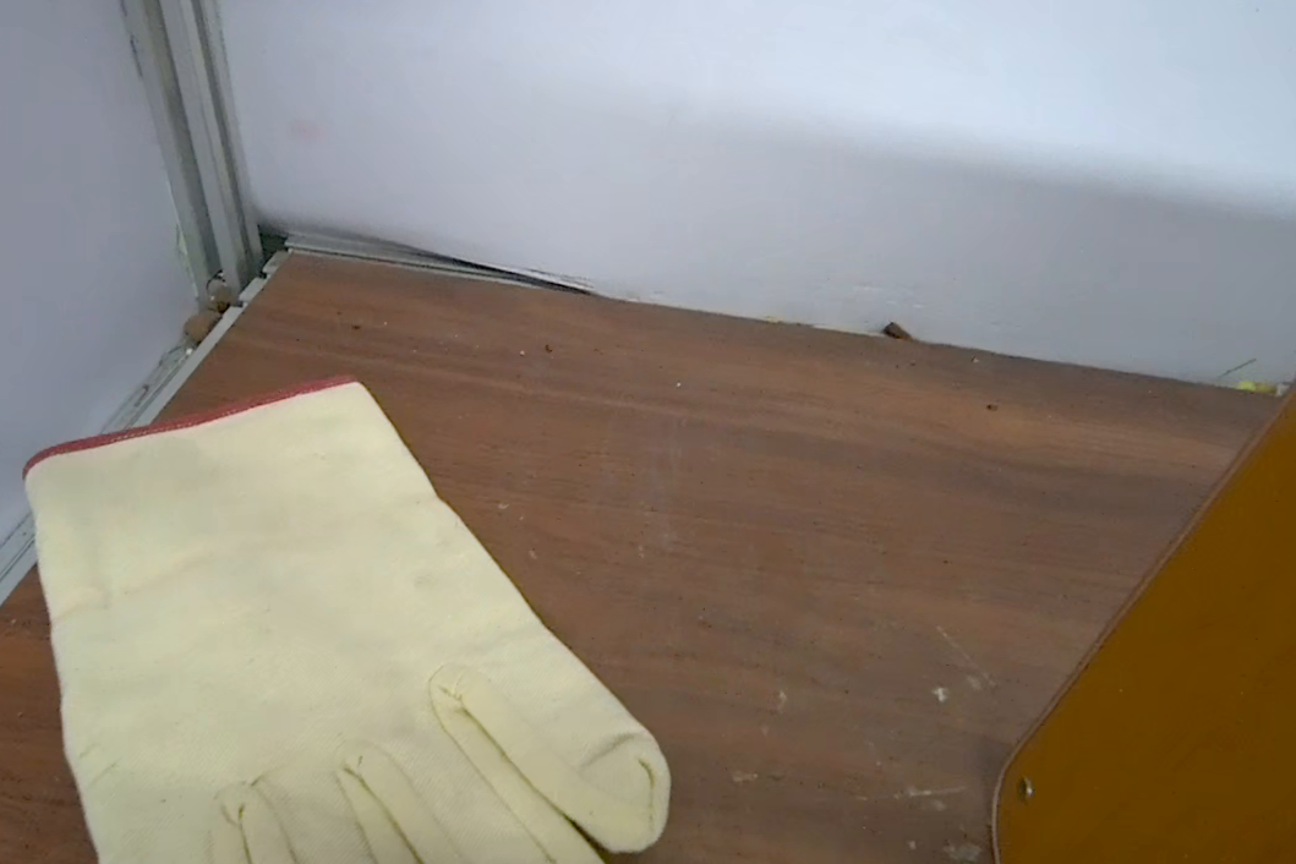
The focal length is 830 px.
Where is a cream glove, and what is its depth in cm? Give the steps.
Position in the image: (324, 709)
Edges: (93, 844), (651, 734)
Apparent span = √((651 - 93)² + (844 - 734)²) = 569 px
True span ≈ 14.5 cm
Depth = focal length · true span / apparent span = 830 · 14.5 / 569 = 21.2 cm
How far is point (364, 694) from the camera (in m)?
0.239
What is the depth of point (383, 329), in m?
0.397
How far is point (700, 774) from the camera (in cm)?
24.2
